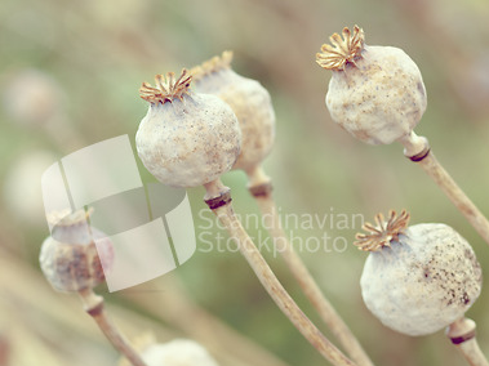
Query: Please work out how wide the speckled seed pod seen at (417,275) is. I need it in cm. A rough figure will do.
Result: approx. 4 centimetres
